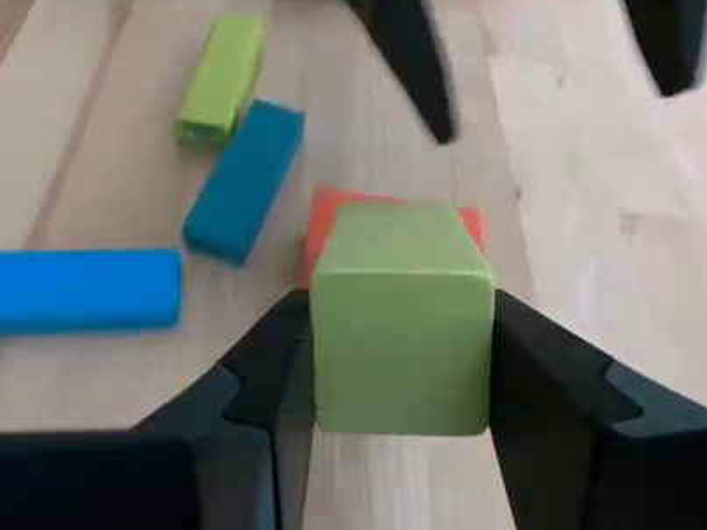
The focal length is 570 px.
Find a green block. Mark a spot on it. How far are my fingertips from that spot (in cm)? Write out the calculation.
Where the fingertips would meet: at (394, 315), depth: about 10.9 cm
Green block: at (402, 329), depth: about 9.0 cm
Forward = object depth - fingertip depth = 9.0 - 10.9 = -1.9 cm
Right of the fingertips: about -0.1 cm
Down from the fingertips: about -0.1 cm
Distance = sqrt(forward^2 + right^2 + down^2) = sqrt((-1.9)^2 + (-0.1)^2 + (-0.1)^2) = 1.9 cm
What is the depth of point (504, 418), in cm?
8.7
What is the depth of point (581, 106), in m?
0.290
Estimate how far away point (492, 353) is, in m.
0.091
